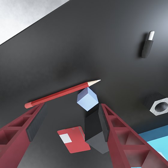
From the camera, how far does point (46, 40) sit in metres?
0.112

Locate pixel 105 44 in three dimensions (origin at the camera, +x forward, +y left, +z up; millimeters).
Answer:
(114, -29, 54)

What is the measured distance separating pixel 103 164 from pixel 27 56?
1.053ft

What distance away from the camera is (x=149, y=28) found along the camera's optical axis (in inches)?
4.22

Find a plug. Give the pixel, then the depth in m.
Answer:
(148,45), 0.108 m

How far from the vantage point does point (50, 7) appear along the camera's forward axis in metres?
0.804

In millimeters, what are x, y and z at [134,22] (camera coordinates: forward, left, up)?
(105, -63, 78)

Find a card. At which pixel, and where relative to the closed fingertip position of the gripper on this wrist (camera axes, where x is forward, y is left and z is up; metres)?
(74,139), offset (0.092, 0.009, -0.099)

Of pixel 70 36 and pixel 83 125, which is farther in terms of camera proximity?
pixel 83 125

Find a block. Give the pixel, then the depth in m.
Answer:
(95,133), 0.124 m

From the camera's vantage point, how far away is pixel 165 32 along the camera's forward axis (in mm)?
109

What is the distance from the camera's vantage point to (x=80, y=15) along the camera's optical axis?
0.101 meters

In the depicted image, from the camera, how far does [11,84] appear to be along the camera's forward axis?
13.7cm

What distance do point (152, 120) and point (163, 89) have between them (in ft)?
0.235

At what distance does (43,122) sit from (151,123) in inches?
8.83

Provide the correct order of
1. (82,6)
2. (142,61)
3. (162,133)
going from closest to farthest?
(82,6) → (142,61) → (162,133)

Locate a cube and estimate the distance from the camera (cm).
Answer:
[87, 99], 12.2 cm

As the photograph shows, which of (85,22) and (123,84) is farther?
(123,84)

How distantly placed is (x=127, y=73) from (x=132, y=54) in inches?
1.16

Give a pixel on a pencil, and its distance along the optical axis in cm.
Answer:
[60, 94], 13.5 cm

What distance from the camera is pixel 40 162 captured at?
229mm

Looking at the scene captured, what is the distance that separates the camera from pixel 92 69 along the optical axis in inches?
5.04
